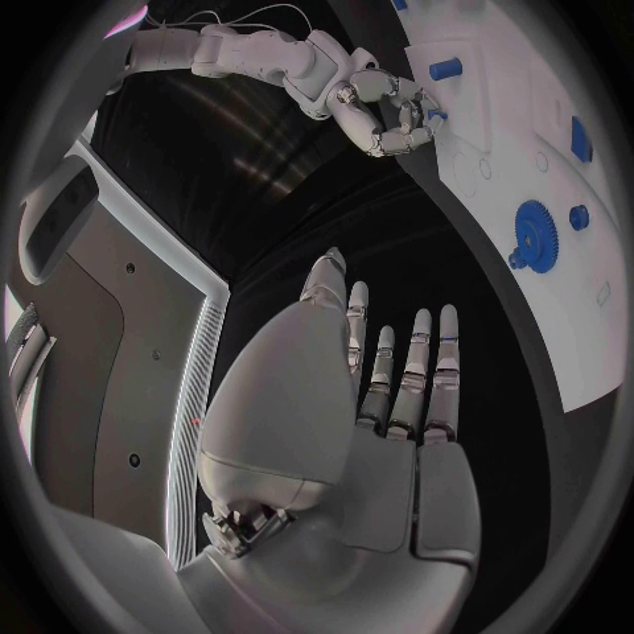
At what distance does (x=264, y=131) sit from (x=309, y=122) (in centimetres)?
23.3

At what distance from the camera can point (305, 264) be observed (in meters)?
1.024

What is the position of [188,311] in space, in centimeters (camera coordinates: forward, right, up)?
(104.6, -89.8, 5.3)

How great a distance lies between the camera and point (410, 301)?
0.650 m

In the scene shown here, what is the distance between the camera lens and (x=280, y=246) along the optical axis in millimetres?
1231

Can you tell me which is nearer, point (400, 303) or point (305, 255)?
point (400, 303)

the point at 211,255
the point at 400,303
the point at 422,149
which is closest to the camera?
the point at 422,149

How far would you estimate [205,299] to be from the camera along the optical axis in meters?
1.184

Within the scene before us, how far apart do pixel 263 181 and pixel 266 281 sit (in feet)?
1.706

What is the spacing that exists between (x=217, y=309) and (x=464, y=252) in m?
1.584

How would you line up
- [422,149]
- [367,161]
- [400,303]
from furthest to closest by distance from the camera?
1. [367,161]
2. [400,303]
3. [422,149]

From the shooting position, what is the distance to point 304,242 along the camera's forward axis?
110.4 centimetres

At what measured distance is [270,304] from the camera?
1072mm

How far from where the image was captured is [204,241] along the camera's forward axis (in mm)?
1084

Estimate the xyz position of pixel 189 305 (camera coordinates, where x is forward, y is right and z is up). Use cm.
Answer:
(105.5, -89.5, 8.3)

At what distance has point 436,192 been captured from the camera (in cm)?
29.9

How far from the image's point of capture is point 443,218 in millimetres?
678

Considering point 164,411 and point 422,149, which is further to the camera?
point 164,411

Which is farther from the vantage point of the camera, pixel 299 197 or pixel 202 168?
pixel 299 197

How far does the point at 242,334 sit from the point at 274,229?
24.53 inches

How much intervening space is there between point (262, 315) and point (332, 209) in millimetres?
705

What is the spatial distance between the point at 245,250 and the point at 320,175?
701 mm

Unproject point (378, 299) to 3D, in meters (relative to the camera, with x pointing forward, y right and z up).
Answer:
(0.724, 0.250, 0.072)
